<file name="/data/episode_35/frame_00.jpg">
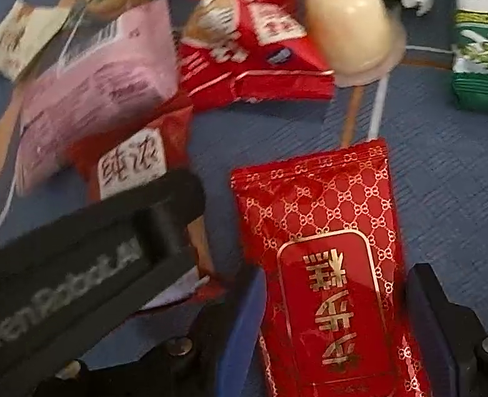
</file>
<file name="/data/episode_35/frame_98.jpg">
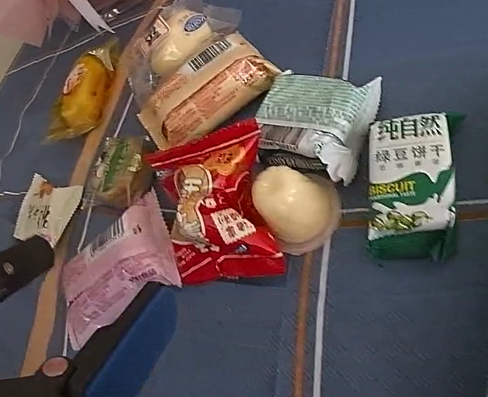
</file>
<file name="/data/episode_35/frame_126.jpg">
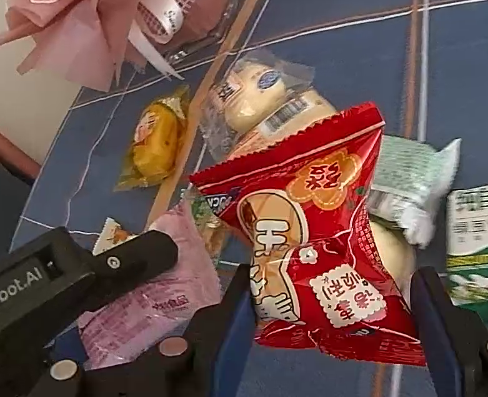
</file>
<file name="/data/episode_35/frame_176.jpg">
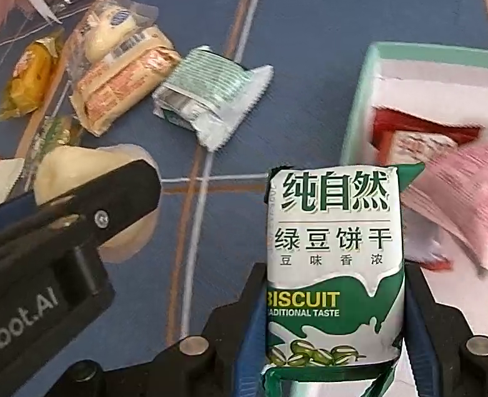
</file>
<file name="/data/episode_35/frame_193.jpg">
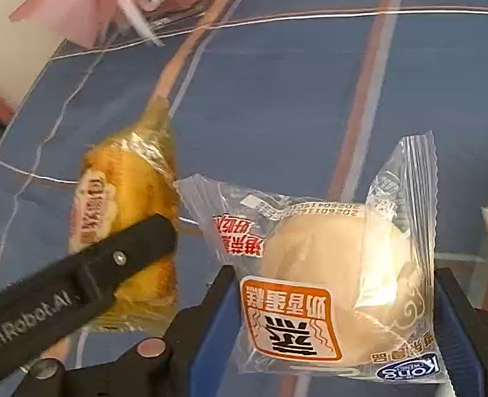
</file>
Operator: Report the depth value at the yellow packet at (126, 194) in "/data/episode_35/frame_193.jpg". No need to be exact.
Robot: 7 inches
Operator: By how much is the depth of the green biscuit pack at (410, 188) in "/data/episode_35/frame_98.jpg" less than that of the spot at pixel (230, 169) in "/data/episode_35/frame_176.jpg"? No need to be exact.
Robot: 3 inches
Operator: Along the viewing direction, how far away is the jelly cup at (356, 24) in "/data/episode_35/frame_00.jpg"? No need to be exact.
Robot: 5 inches
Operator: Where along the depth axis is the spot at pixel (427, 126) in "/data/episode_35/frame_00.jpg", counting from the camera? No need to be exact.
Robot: 5 inches
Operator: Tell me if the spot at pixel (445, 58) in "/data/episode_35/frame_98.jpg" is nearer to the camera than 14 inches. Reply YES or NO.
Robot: YES
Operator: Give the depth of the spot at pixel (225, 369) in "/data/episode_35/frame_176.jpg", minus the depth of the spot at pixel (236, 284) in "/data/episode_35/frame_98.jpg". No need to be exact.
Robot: -6 inches
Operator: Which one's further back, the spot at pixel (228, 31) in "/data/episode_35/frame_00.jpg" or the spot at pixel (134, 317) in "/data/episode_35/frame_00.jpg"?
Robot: the spot at pixel (134, 317) in "/data/episode_35/frame_00.jpg"
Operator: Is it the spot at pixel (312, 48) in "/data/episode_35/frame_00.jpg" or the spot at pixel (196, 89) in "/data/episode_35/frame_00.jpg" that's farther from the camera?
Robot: the spot at pixel (196, 89) in "/data/episode_35/frame_00.jpg"
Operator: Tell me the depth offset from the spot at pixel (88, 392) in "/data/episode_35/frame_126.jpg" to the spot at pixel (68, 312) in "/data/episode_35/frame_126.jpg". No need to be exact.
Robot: 2 inches
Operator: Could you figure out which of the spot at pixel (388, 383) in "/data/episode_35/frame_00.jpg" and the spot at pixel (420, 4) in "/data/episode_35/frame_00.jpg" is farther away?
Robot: the spot at pixel (420, 4) in "/data/episode_35/frame_00.jpg"
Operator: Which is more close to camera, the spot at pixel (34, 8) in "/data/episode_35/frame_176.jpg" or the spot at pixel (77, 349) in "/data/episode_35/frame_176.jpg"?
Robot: the spot at pixel (77, 349) in "/data/episode_35/frame_176.jpg"
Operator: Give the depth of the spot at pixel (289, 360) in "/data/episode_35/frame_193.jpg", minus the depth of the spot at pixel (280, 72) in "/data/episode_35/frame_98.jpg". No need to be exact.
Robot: -5 inches
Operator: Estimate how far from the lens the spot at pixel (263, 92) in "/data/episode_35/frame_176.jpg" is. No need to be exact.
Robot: 10 inches
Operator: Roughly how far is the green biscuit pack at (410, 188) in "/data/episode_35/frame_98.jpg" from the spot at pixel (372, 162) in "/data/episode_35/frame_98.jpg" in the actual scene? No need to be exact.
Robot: 1 inch
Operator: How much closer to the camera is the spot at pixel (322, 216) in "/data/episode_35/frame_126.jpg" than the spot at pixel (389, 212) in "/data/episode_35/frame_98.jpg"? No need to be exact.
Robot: 2 inches
